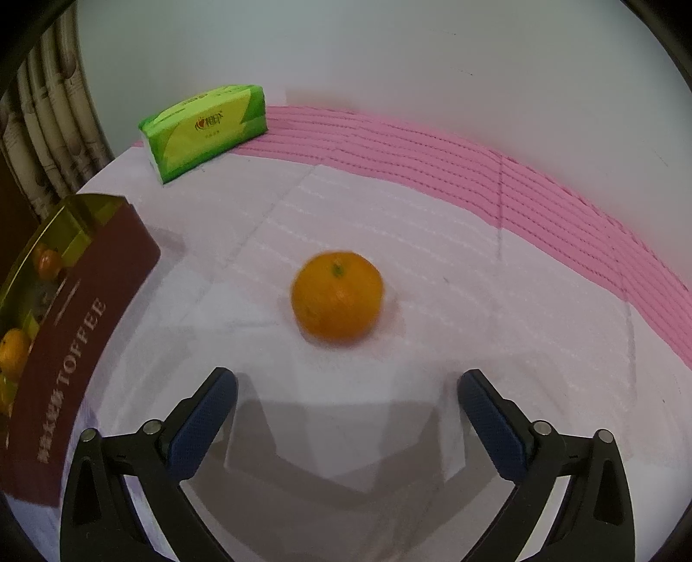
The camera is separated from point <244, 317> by thirteen centimetres.
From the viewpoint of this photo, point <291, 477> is nine centimetres away.
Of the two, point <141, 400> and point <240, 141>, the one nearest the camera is point <141, 400>.
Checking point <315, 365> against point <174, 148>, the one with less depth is point <315, 365>.
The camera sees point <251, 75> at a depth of twenty-nine centimetres.
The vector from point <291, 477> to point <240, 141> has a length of thirty centimetres.
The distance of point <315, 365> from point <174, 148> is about twenty-four centimetres.
